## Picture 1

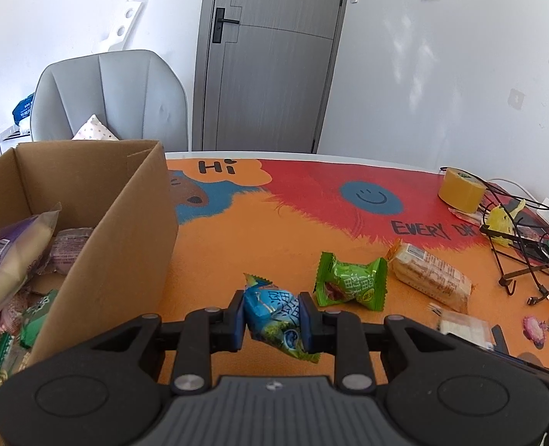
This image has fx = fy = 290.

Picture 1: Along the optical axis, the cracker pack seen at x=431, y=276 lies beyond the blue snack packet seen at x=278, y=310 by 100 mm.
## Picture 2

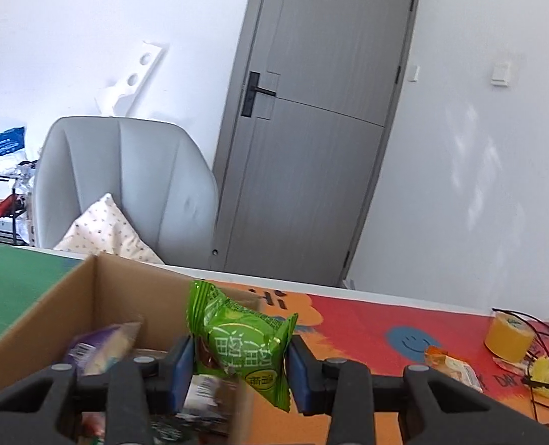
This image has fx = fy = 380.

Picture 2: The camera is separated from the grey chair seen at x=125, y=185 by 860 mm.
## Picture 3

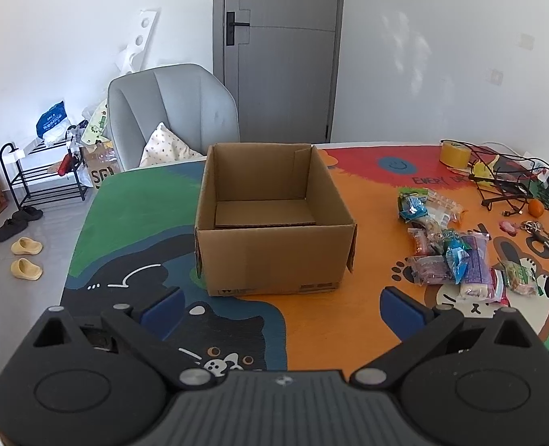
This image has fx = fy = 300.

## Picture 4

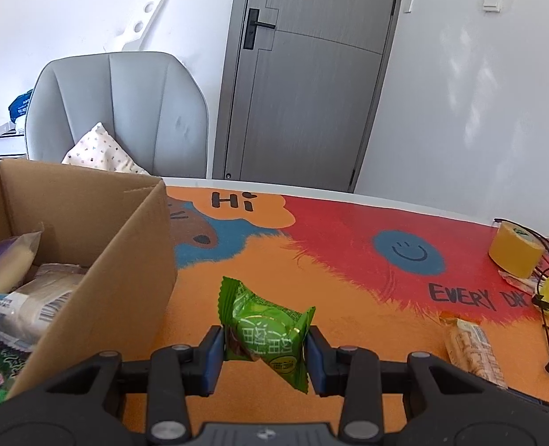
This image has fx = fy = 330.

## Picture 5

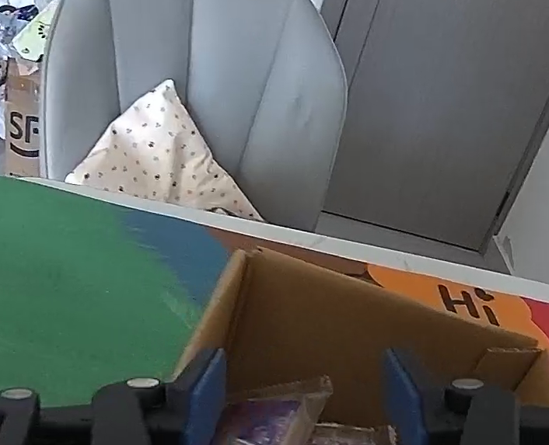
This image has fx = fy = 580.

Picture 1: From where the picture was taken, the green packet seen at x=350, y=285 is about 200 mm away.
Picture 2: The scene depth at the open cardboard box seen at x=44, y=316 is 216 mm.
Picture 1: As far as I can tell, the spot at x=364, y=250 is 277 mm from the camera.
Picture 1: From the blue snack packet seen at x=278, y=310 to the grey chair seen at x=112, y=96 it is 808 mm.
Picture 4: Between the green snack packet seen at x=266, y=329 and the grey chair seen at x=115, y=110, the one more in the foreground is the green snack packet.
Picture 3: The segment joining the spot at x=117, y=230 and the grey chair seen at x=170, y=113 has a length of 634 mm.
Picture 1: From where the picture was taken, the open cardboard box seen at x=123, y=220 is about 117 mm away.
